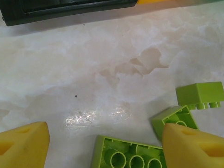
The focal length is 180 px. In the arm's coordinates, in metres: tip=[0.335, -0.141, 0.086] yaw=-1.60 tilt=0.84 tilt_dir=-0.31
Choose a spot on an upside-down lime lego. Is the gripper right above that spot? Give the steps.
Upside-down lime lego: at (128, 159)
Where the gripper would land: (80, 131)
Offset right in the image ~ 0.036 m
Offset up in the image ~ -0.021 m
Image right, in the arm's axes = (cos(yaw), sin(yaw)) = (cos(-1.60), sin(-1.60)) = (-0.029, -1.000)
Image up, in the arm's axes = (-sin(yaw), cos(yaw)) = (1.000, -0.029)
Move = offset right * image right + offset up * image up = 0.036 * (-0.029, -1.000) + (-0.021) * (1.000, -0.029) = (-0.022, -0.035) m
Goal = tip + move = (0.335, -0.141) + (-0.022, -0.035) = (0.313, -0.176) m
Distance to move = sqrt((-0.022)**2 + (-0.035)**2) = 0.041 m
Lined up (within 0.02 m)? 0.041 >= 0.02, so no
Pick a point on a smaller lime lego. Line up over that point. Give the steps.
Smaller lime lego: at (173, 116)
Where the gripper would land: (80, 131)
Offset right in the image ~ 0.082 m
Offset up in the image ~ 0.013 m
Image right, in the arm's axes = (cos(yaw), sin(yaw)) = (cos(-1.60), sin(-1.60)) = (-0.029, -1.000)
Image up, in the arm's axes = (-sin(yaw), cos(yaw)) = (1.000, -0.029)
Move = offset right * image right + offset up * image up = 0.082 * (-0.029, -1.000) + 0.013 * (1.000, -0.029) = (0.011, -0.082) m
Goal = tip + move = (0.335, -0.141) + (0.011, -0.082) = (0.346, -0.223) m
Distance to move = sqrt(0.011**2 + (-0.082)**2) = 0.083 m
Already lined up (within 0.02 m)? 0.083 >= 0.02, so no
